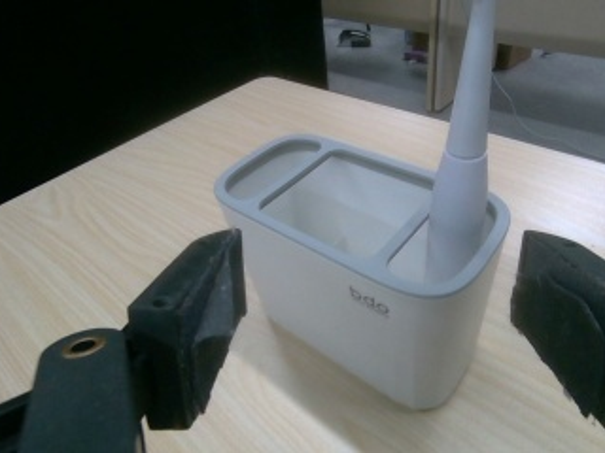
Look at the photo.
Give me the depth of the white holder @ <358, 284>. Give it in metres. Reply in plain English. -> Maybe 0.18 meters.
Estimate how far the wooden table @ <57, 248> lies from the white toothbrush handle @ <460, 153> in the physical scene. Give it in metres. Reply in plain English. -> Best guess: 0.38 meters.
How far away from the viewer does the white toothbrush handle @ <460, 153> sit (metres)? Reply in plain English. -> The white toothbrush handle @ <460, 153> sits about 0.15 meters away.
Is the distance from the camera to the surface at <137, 74> greater than the distance to the wooden table @ <57, 248>? -> yes
What's the camera depth reading for the surface at <224, 414> (metres)? Reply in plain English. -> I'd say 0.25 meters.
Which is farther out, the surface at <467, 231> or the surface at <539, 150>? Reply in plain English. -> The surface at <539, 150>, by depth.
I need to know which is nearer the camera, the surface at <229, 144> or the surface at <498, 406>. Reply in plain English. -> The surface at <498, 406>, it seems.
For this image, determine the depth of the surface at <91, 404>. Give it in metres. Reply in plain English. -> The surface at <91, 404> sits about 0.05 meters away.
